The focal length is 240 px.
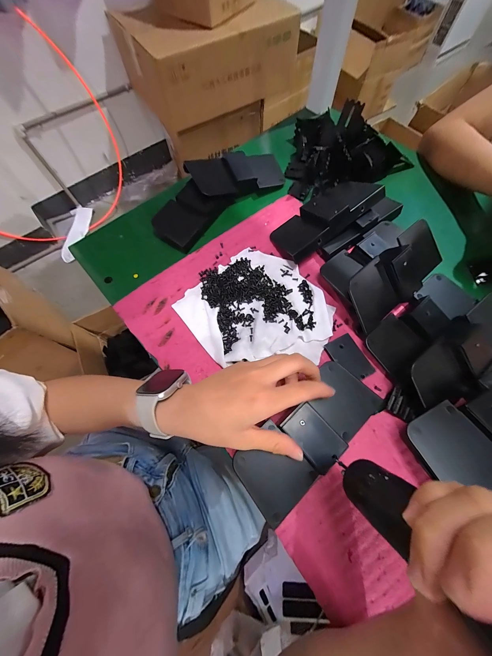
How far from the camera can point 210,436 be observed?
0.686 ft

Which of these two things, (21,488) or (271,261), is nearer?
(21,488)

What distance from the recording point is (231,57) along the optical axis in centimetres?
91.4

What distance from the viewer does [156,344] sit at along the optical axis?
1.018 feet

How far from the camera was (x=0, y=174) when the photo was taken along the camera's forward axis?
1130mm

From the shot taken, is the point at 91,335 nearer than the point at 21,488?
No

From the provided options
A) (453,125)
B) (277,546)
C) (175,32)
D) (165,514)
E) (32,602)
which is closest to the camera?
(32,602)

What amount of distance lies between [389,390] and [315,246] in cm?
20.7

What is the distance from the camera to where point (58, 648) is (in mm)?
145

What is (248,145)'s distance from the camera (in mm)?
466

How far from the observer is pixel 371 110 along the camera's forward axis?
167.9 cm

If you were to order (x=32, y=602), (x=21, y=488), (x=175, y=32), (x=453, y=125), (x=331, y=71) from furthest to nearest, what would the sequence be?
(x=175, y=32), (x=331, y=71), (x=453, y=125), (x=21, y=488), (x=32, y=602)

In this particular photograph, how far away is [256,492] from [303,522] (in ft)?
0.19

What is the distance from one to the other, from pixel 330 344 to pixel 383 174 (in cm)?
33.6

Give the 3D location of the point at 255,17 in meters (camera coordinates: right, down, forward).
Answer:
(0.038, -1.268, 0.966)

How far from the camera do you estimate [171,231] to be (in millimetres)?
382

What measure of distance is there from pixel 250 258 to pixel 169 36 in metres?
1.20

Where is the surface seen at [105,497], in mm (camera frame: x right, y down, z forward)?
(-149, 179, 251)

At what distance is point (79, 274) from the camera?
1.43m

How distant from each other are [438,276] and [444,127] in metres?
0.31

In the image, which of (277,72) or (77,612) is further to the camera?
(277,72)

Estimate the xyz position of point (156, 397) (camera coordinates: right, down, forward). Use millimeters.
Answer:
(-83, 65, 220)

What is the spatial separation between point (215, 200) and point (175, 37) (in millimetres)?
1082
